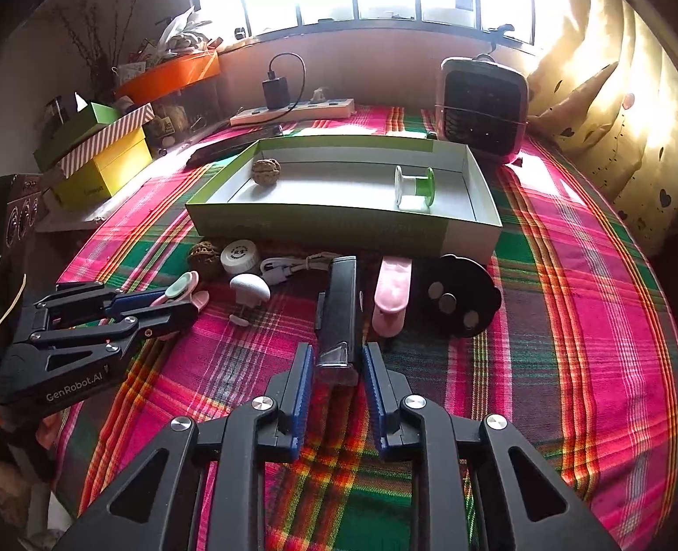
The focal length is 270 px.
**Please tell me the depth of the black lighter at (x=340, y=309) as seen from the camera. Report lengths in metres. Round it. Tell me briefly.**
0.13 m or so.

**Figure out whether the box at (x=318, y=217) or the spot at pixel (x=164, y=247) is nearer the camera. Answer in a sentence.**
The box at (x=318, y=217) is nearer the lens.

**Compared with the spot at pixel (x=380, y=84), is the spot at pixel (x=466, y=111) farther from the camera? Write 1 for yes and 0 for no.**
0

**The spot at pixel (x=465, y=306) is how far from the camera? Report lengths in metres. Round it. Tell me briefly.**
0.13 m or so.

